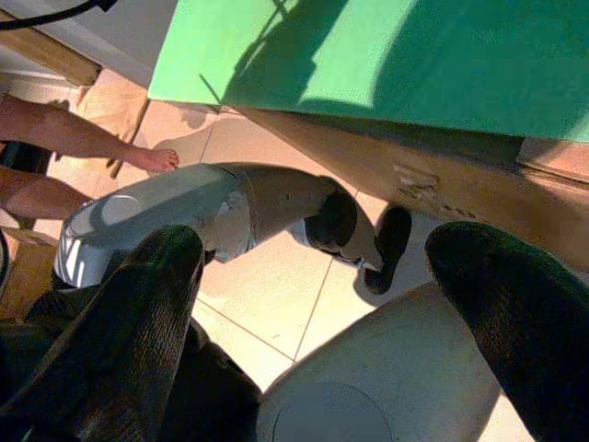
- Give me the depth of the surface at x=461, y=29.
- ~259 millimeters.
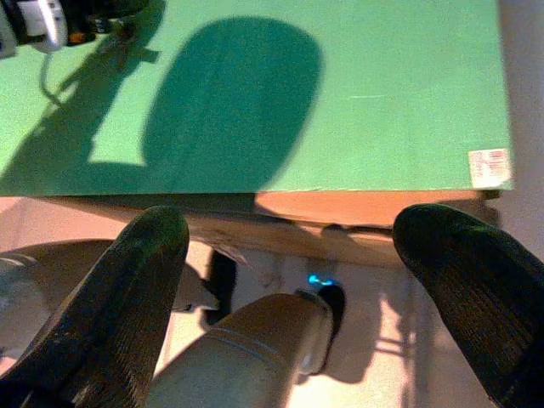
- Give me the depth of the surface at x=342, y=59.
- ~285 millimeters.
